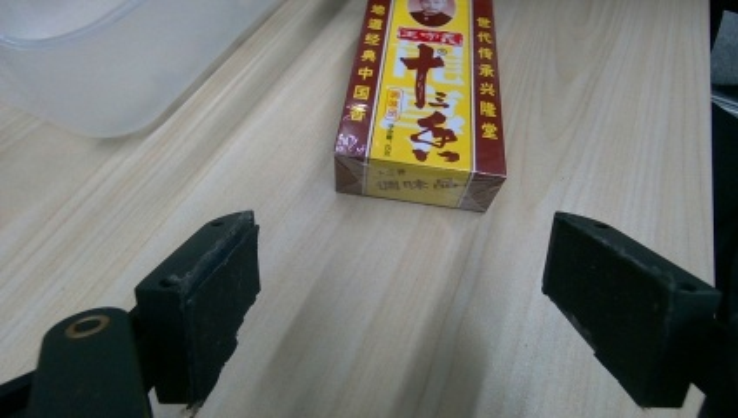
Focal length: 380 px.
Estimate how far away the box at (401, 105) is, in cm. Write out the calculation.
Physical size ~ 5.8 cm
Edge pixels: (345, 105), (500, 105)
Size in pixels = 500 - 345 = 155 px
Depth = focal length * physical size / size in pixels = 380 * 5.8 / 155 = 14.2 cm
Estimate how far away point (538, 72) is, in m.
0.191
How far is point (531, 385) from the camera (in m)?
0.117
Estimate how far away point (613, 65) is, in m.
0.197
